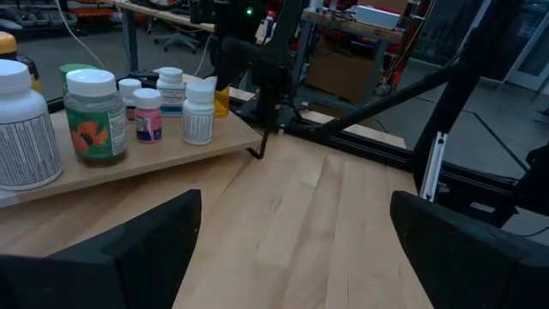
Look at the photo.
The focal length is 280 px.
For someone opposite the camera, to bring the cap at (90, 81) closer to the white bottle at (199, 106), should I say move it to your left or right?
[1] right
[2] left
[2]
Suppose you stand behind the camera facing the same way. Which shoulder, right or left, is the cap at (90, 81) farther from?
[1] right
[2] left
[1]
